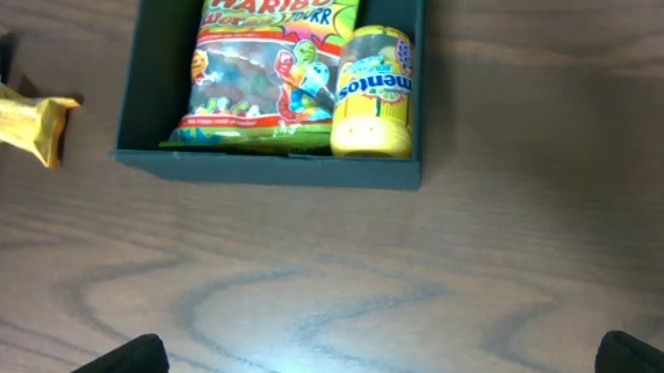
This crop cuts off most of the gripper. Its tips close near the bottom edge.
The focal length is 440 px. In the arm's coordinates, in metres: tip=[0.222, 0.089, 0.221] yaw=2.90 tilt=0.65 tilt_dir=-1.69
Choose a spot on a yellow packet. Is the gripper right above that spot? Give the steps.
Yellow packet: at (21, 121)
Spot straight below the gripper: (406, 321)
Offset right in the image ~ -0.302 m
Offset up in the image ~ 0.152 m
Image right, in the arm's axes = (cos(yaw), sin(yaw)) = (cos(2.90), sin(2.90)) = (-0.971, 0.239)
Image up, in the arm's axes = (-sin(yaw), cos(yaw)) = (-0.239, -0.971)
Move = offset right * image right + offset up * image up = -0.302 * (-0.971, 0.239) + 0.152 * (-0.239, -0.971) = (0.257, -0.220) m
Goal = tip + move = (0.222, 0.089) + (0.257, -0.220) = (0.479, -0.131) m
Length of the move = sqrt(0.257**2 + (-0.220)**2) = 0.338 m
Lined up (within 0.02 m)? 0.338 >= 0.02, so no
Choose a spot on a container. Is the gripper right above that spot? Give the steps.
Container: at (356, 172)
Spot straight below the gripper: (406, 321)
Offset right in the image ~ -0.031 m
Offset up in the image ~ 0.101 m
Image right, in the arm's axes = (cos(yaw), sin(yaw)) = (cos(2.90), sin(2.90)) = (-0.971, 0.239)
Image up, in the arm's axes = (-sin(yaw), cos(yaw)) = (-0.239, -0.971)
Move = offset right * image right + offset up * image up = -0.031 * (-0.971, 0.239) + 0.101 * (-0.239, -0.971) = (0.006, -0.105) m
Goal = tip + move = (0.222, 0.089) + (0.006, -0.105) = (0.228, -0.016) m
Length of the move = sqrt(0.006**2 + (-0.105)**2) = 0.105 m
Lined up (within 0.02 m)? 0.105 >= 0.02, so no
